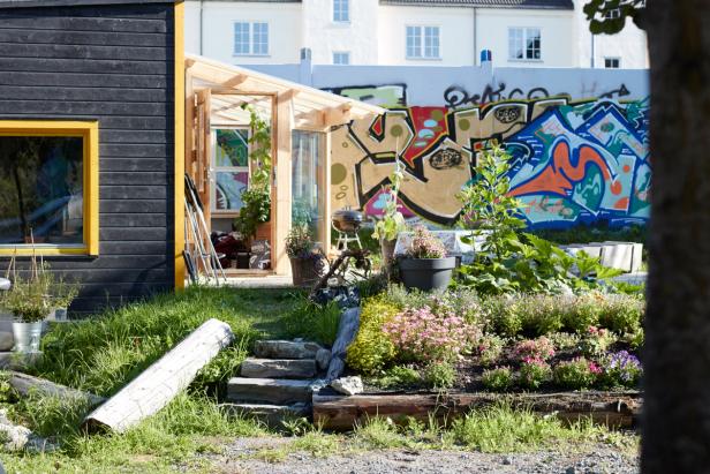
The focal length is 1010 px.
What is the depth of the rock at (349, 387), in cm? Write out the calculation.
Endpoints: (330, 386), (362, 381)
Physical span ≈ 23.9 cm
Span in pixels = sqrt((362 - 330)^2 + (386 - 381)^2) = 32 px
Depth = focal length * physical span / span in pixels = 1010 * 23.9 / 32 = 754.3 cm
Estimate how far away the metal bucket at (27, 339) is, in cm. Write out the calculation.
Endpoints: (27, 322), (27, 353)
Physical span ≈ 28.3 cm
Span in pixels = 353 - 322 = 31 px
Depth = focal length * physical span / span in pixels = 1010 * 28.3 / 31 = 922.0 cm
